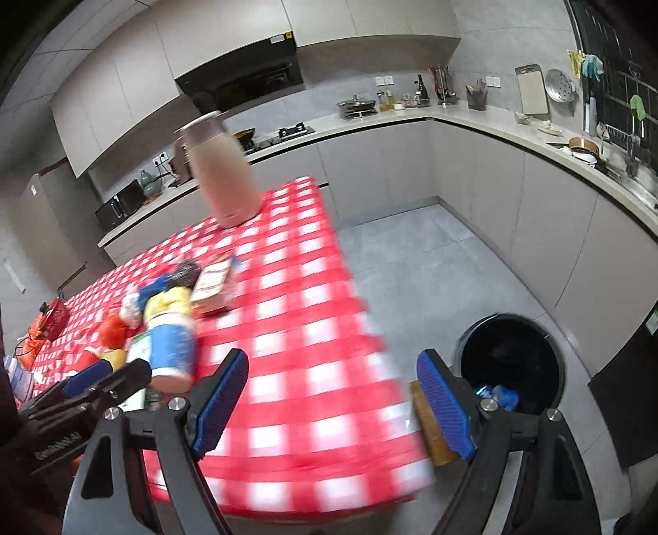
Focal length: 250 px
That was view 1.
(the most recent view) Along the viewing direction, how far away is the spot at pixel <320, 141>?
5 feet.

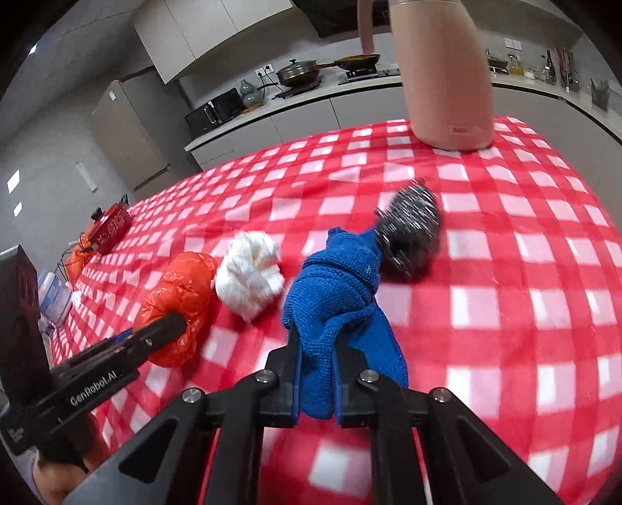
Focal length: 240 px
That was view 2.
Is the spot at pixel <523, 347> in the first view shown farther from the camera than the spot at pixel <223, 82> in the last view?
Nope.

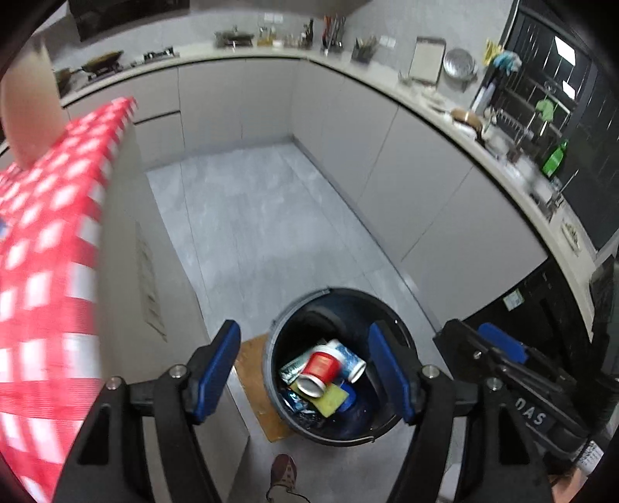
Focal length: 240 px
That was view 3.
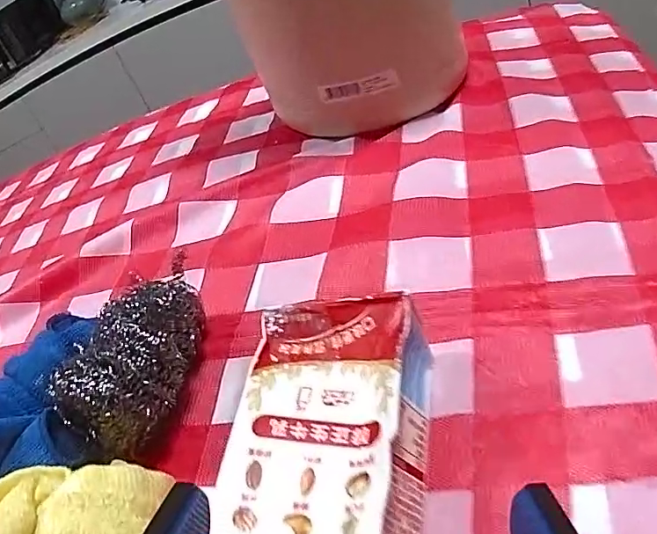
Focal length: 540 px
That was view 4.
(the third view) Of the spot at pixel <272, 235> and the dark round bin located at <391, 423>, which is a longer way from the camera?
The spot at pixel <272, 235>.

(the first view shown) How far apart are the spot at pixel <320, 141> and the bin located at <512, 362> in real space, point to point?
5 feet.

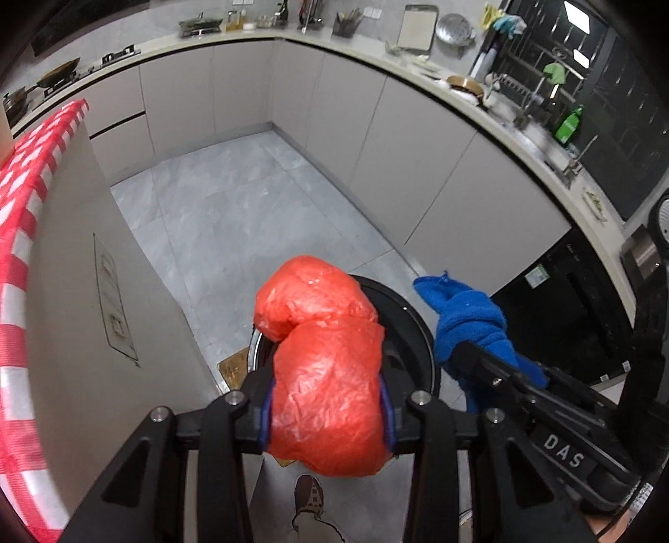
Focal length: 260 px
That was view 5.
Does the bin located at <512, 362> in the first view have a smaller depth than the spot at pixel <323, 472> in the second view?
Nope.

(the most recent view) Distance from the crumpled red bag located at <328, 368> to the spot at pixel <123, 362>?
1 foot.

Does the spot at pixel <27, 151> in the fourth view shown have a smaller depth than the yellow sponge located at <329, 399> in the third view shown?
Nope.

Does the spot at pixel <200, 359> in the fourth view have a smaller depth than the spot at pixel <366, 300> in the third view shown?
Yep.

